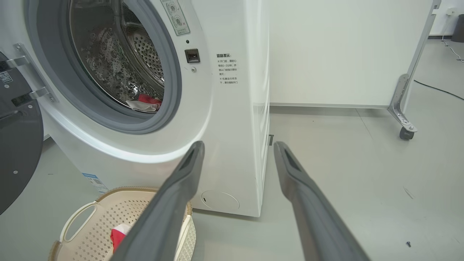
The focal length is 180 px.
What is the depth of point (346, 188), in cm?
55.9
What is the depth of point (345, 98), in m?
0.80
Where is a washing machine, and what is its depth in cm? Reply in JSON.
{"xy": [144, 70], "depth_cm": 66.7}
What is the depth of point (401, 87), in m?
0.70
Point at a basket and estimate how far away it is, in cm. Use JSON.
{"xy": [121, 204], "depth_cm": 48.9}
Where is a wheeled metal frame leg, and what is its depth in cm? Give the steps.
Position in the image: (408, 129)
Opposite edges: (397, 83), (405, 139)
Size in the image = √((405 - 397)² + (139 - 83)²) = 57 px
Actual size ≈ 22.9 cm
Distance from the camera = focal length · actual size / size in the image = 180 · 22.9 / 57 = 72.3 cm
